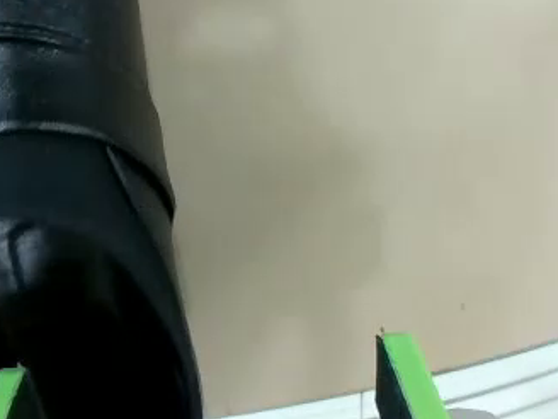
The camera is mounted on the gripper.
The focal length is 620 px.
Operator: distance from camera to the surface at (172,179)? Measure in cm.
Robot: 21.3cm
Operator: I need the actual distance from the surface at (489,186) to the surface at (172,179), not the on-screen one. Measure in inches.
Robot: 5.0in
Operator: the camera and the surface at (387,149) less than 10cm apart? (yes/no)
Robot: No
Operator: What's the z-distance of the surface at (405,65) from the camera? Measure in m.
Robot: 0.222m
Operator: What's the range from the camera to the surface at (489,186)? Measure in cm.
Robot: 24.6cm
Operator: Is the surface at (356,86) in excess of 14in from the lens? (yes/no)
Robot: No
